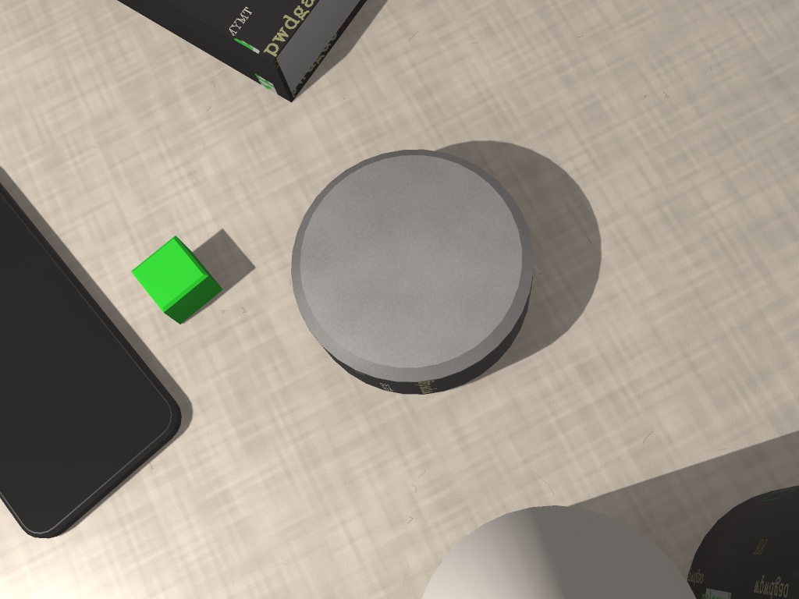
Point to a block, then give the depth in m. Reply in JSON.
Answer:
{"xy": [176, 280], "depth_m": 0.340}

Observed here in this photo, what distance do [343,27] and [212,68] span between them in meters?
0.06

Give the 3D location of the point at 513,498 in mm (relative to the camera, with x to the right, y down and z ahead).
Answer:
(41, 71, 328)

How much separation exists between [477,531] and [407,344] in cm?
12.4

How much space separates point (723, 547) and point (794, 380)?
0.268ft

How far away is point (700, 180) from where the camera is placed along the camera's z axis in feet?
1.15

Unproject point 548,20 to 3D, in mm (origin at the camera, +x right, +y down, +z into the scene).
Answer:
(61, -114, 376)

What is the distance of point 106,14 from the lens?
397 mm

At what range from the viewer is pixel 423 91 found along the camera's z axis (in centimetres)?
37.3

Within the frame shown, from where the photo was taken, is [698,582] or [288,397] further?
[288,397]

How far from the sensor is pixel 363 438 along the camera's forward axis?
1.112 ft

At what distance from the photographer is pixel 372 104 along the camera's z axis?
37.4 cm

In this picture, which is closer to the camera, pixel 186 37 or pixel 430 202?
pixel 430 202

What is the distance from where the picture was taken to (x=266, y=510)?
1.101ft

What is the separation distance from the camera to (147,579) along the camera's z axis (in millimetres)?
333

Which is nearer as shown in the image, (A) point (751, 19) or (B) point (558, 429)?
(B) point (558, 429)

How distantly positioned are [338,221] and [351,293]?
0.088 ft

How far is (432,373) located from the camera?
0.31m
